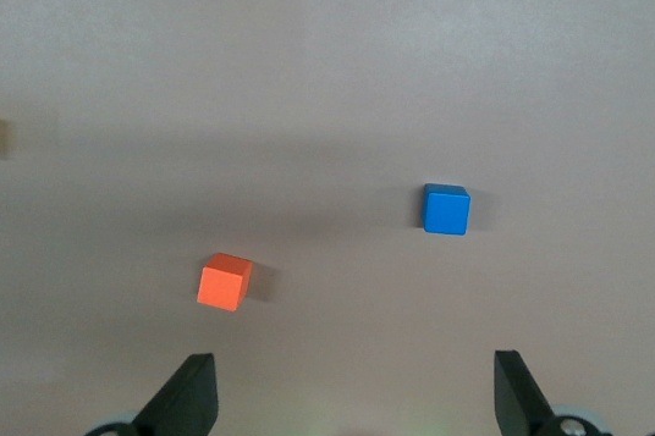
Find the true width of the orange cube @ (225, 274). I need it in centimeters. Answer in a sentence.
To fit around the orange cube @ (225, 274), the fingers should spread 5.6 centimeters.

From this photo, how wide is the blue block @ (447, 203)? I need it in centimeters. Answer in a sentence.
The real-world width of the blue block @ (447, 203) is close to 5.4 centimeters.

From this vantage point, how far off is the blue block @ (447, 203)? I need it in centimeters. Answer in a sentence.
The blue block @ (447, 203) is at a depth of 55.1 centimeters.

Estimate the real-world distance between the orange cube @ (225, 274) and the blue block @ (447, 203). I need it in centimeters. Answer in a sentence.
The blue block @ (447, 203) lies at a distance from the orange cube @ (225, 274) of about 28.2 centimeters.

